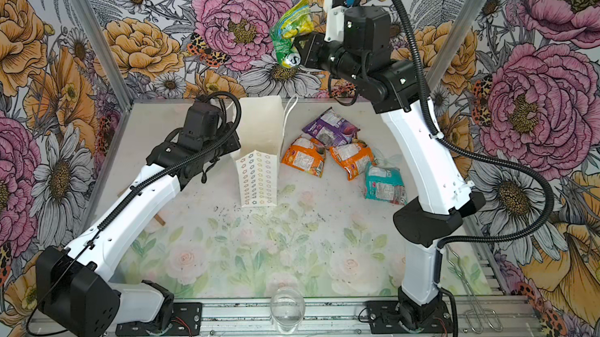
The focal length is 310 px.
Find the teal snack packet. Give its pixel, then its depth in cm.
(379, 184), 95.0 cm
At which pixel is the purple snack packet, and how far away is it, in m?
(331, 129), 1.054 m
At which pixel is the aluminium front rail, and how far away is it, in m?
(471, 316), 0.772 m
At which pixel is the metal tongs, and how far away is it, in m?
(473, 318), 0.764 m
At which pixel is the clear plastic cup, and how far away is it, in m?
(288, 305), 0.786 m
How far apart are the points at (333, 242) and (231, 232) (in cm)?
29.3
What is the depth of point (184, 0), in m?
0.956
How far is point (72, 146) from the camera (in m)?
0.925
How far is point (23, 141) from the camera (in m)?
0.733
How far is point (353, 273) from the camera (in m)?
0.829
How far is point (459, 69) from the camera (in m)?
1.048
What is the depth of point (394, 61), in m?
0.510
